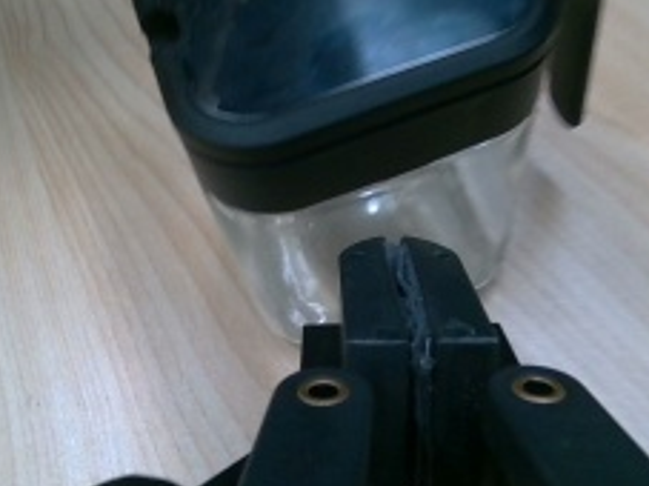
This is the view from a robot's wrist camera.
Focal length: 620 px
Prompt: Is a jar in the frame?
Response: yes

